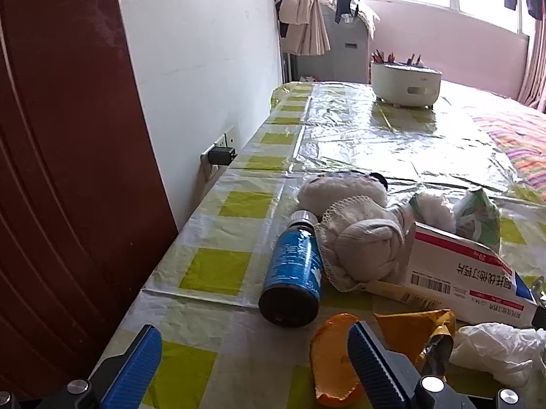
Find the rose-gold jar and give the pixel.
no rose-gold jar in this image
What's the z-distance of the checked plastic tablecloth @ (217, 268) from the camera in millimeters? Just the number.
263
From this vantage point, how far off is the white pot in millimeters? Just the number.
589
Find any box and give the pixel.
(465, 278)
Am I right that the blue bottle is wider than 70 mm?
no
